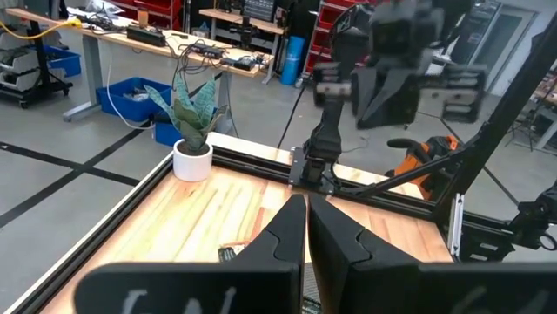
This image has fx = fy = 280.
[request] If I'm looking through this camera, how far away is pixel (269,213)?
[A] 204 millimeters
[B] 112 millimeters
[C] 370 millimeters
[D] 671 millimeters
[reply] D
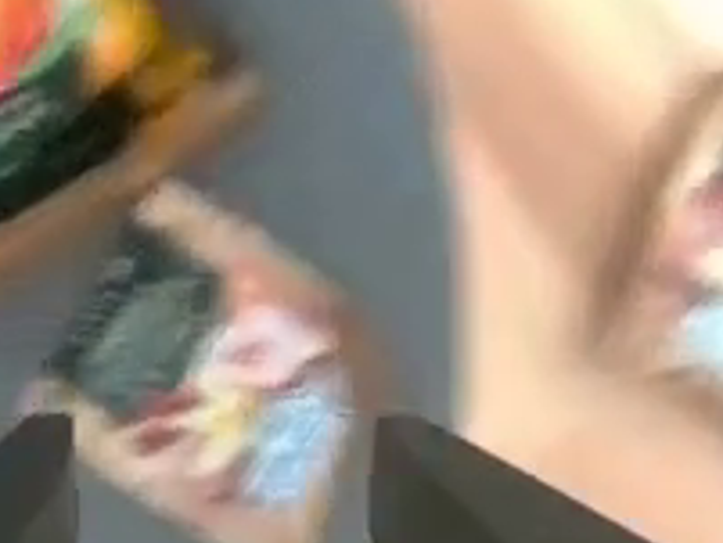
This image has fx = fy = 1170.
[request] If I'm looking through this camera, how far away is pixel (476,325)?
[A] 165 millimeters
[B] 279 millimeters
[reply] B
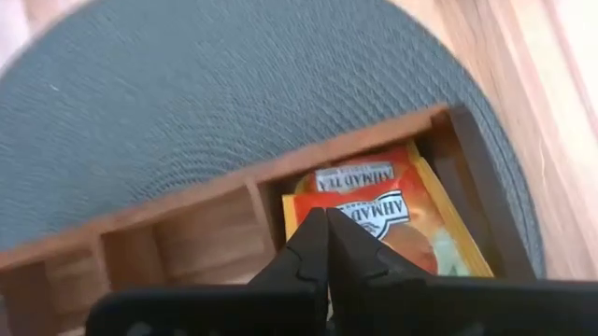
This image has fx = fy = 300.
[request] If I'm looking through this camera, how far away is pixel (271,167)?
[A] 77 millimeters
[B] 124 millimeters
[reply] B
